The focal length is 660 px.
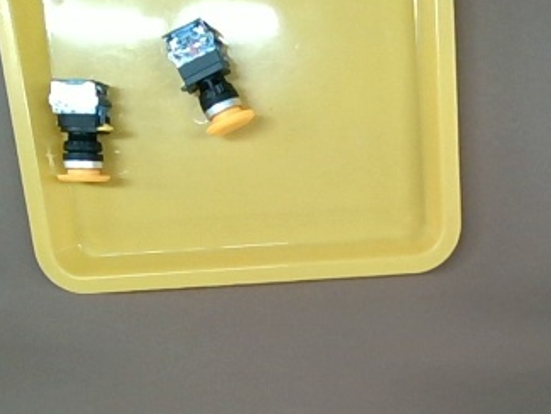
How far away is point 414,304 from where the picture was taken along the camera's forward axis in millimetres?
529

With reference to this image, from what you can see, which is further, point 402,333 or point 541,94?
point 402,333

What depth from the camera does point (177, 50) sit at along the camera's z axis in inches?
19.87

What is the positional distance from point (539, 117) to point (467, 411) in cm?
24.9

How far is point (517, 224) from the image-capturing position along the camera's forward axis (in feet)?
1.67

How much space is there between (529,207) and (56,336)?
0.41 meters

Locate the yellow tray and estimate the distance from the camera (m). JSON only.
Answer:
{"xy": [311, 153], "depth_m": 0.530}

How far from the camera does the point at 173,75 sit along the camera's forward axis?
1.763 ft

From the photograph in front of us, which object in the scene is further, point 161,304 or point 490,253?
point 161,304

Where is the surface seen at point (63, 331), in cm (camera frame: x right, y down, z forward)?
(-18.0, 10.8, 57.4)

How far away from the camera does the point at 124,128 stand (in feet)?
1.79

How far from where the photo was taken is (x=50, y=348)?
1.894ft

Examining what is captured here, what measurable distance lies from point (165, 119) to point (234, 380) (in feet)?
0.73

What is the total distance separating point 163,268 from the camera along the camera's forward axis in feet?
1.76

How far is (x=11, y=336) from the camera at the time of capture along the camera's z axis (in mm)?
581

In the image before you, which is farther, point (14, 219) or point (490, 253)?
point (14, 219)

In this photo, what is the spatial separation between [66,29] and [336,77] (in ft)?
0.70

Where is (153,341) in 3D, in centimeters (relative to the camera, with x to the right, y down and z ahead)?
(-10.3, 11.5, 56.4)
